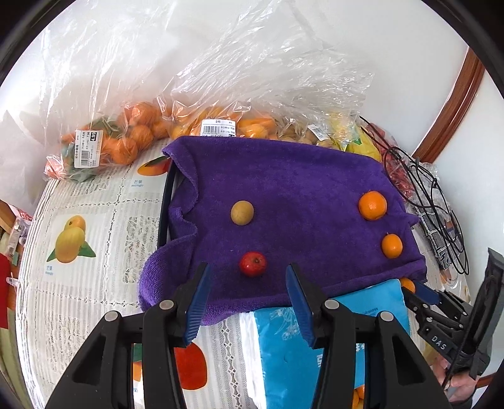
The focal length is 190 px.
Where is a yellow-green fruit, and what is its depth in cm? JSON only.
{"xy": [242, 212], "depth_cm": 19.6}
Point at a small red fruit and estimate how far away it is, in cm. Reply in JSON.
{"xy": [253, 263], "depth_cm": 17.0}
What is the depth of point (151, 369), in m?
0.039
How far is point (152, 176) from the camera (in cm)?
22.8
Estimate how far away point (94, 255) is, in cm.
16.1
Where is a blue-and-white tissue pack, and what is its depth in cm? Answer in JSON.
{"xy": [292, 351], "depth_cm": 10.0}
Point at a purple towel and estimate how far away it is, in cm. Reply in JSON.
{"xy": [283, 195], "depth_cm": 24.4}
